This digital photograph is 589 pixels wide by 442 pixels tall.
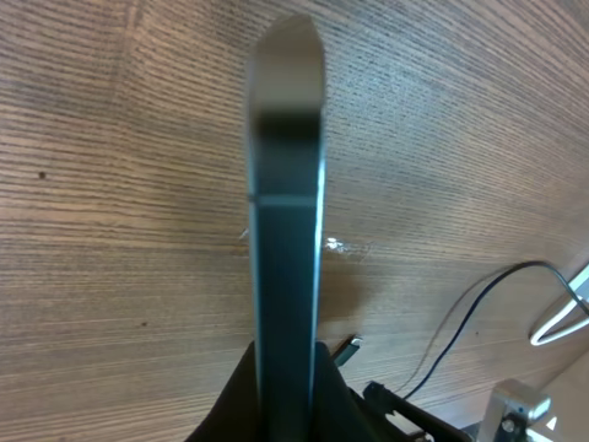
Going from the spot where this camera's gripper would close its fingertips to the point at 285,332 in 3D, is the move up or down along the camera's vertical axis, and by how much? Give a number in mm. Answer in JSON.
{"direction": "up", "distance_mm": 18}

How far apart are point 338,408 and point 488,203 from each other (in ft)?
0.787

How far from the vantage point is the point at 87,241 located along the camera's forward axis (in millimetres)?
155

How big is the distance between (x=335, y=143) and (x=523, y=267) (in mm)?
270

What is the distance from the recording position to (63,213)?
0.470 feet

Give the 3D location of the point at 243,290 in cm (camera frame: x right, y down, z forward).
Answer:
(-2.7, 3.7, 21.3)

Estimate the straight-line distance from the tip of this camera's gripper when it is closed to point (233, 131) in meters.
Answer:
0.092

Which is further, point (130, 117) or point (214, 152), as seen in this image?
point (214, 152)

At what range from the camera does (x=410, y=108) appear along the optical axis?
18.3 centimetres

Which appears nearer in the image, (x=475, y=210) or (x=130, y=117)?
(x=130, y=117)

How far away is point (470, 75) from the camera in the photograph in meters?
0.187

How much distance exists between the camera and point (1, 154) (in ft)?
0.402

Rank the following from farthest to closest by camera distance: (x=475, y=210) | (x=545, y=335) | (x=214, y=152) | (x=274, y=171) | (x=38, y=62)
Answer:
1. (x=545, y=335)
2. (x=475, y=210)
3. (x=214, y=152)
4. (x=38, y=62)
5. (x=274, y=171)

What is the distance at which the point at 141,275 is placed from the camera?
17.7 centimetres

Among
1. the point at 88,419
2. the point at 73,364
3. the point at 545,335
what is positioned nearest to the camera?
the point at 73,364

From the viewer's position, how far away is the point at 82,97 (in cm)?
12.3

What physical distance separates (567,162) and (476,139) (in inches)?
4.24

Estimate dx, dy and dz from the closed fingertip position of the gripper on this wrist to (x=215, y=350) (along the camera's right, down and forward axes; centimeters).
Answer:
(-4.5, 4.3, 14.2)

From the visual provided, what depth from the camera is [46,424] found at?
0.213 meters

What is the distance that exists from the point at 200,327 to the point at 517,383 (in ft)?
0.618

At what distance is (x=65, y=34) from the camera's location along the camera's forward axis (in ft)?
0.364

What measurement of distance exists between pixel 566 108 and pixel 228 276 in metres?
0.220

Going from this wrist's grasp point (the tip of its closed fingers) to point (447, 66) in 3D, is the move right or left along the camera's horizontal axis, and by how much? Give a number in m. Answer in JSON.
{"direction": "right", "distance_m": 0.071}

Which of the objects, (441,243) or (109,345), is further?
(441,243)

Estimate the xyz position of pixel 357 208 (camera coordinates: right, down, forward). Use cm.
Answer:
(3.3, -0.7, 21.2)

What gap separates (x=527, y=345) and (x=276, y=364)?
59.3 cm

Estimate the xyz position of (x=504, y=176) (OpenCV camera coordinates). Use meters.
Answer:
(0.133, -0.028, 0.253)
